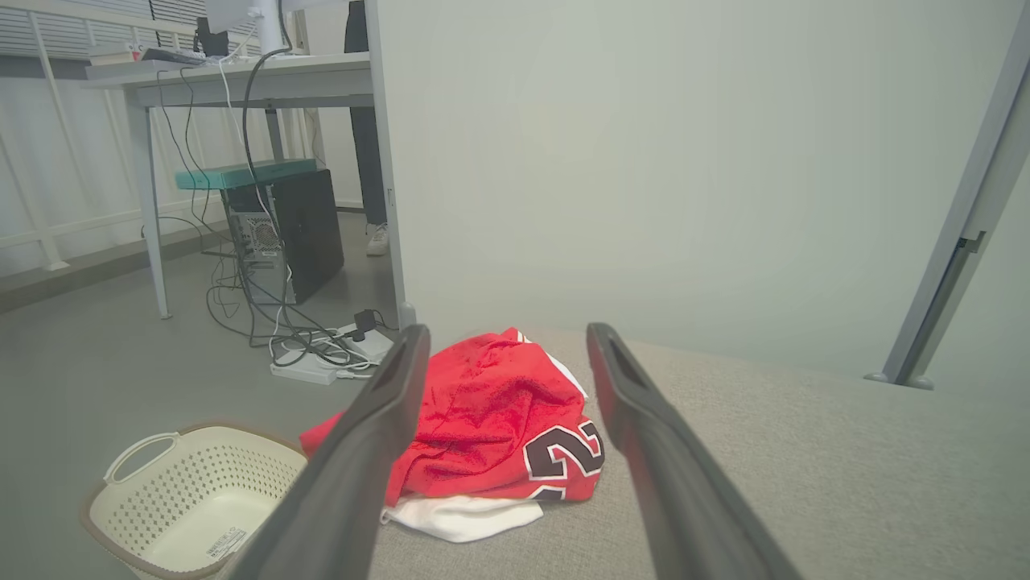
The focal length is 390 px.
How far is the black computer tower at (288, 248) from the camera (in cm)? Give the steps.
Real size ~ 48.8 cm
Edge pixels: (275, 181), (300, 303)
Apparent size = sqrt((300 - 275)**2 + (303 - 181)**2) = 125 px
Depth = focal length * real size / apparent size = 390 * 48.8 / 125 = 152.3 cm
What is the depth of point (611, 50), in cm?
63.9
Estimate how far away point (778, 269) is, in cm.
68.0
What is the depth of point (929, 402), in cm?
40.0
